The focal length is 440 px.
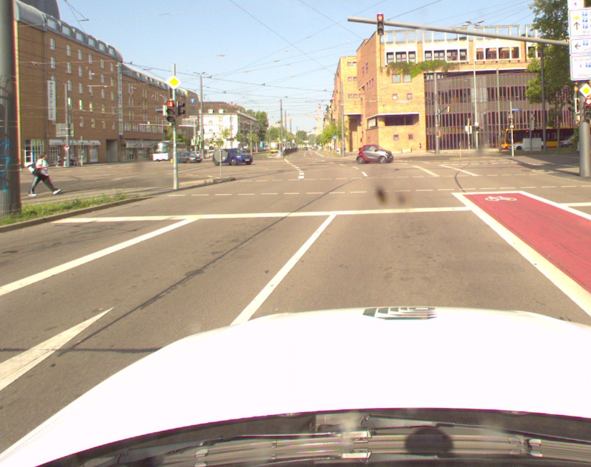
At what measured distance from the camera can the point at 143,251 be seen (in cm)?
715

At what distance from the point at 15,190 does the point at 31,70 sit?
222 ft

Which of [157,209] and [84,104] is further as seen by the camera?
[84,104]

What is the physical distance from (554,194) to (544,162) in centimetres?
1842

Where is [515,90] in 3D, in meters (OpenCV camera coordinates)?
(33.37, -20.91, 59.60)

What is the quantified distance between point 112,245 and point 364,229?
155 inches

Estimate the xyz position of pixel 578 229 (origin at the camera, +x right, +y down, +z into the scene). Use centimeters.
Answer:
(468, 3, 665)

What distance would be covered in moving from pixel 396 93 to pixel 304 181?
54960 millimetres

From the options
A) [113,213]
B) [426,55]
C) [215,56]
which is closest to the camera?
[113,213]

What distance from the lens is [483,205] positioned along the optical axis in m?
9.68

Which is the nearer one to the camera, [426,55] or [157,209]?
[157,209]

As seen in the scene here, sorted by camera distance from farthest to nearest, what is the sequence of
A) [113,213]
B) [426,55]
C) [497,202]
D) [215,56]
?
[426,55]
[215,56]
[113,213]
[497,202]

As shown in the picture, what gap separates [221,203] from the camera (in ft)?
40.7

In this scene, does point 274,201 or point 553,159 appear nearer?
point 274,201

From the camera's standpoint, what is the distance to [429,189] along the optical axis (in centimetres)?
1362

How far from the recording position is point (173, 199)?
13716 mm

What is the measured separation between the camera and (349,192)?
1399cm

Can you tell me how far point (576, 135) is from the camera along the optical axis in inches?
1320

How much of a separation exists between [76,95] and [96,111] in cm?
702

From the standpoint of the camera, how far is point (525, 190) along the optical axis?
12415 mm

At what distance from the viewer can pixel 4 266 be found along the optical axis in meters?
6.82

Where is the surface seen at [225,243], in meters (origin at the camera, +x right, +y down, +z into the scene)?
(-0.98, 0.11, 7.30)

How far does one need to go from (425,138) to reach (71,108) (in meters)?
57.0
